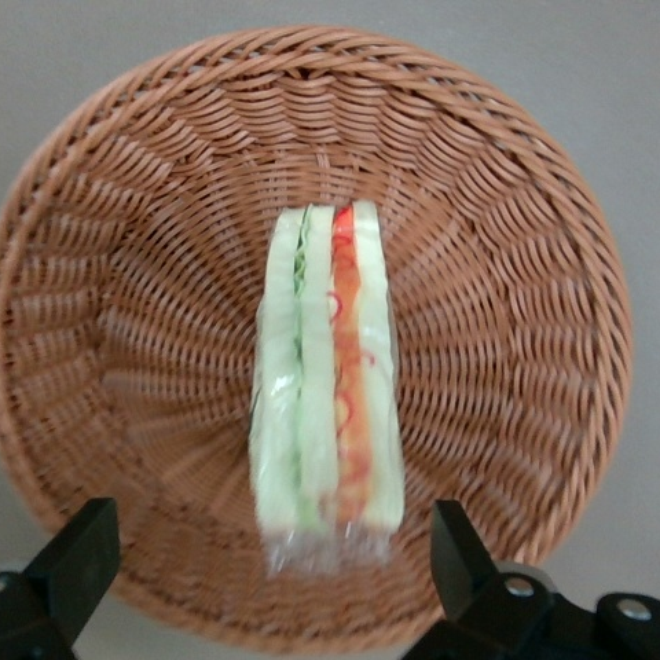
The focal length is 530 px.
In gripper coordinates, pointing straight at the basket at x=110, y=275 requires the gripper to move up.
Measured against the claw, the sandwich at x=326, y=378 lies right.
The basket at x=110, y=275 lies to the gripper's left.
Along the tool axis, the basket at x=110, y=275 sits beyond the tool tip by 12.4 centimeters.
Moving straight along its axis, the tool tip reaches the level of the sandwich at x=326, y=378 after 3.4 centimeters.
